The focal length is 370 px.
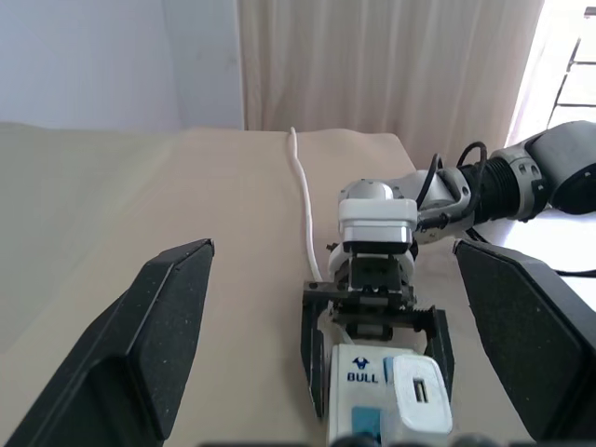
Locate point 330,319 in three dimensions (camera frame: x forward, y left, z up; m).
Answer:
(0.284, -0.025, -0.074)

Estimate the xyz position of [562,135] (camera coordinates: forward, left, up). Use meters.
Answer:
(0.307, -0.223, 0.074)

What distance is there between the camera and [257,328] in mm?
296

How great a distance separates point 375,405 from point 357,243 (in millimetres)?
92

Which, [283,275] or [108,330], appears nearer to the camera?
[108,330]

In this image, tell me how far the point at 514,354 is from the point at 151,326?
0.236ft

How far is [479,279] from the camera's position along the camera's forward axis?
9.1 centimetres

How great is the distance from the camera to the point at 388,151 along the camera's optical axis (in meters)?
0.625

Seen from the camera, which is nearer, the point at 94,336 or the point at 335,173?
the point at 94,336

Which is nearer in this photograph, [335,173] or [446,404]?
[446,404]

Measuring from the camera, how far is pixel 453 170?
1.049 feet

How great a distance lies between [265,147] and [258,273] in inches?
13.07

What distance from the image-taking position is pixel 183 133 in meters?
0.692

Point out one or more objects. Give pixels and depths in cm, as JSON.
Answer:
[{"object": "charger", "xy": [419, 396], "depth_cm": 16.6}]

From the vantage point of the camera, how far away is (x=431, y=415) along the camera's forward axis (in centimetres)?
15.8

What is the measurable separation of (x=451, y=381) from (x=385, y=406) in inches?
1.64

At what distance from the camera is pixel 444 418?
0.515 ft

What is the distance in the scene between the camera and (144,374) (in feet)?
0.204
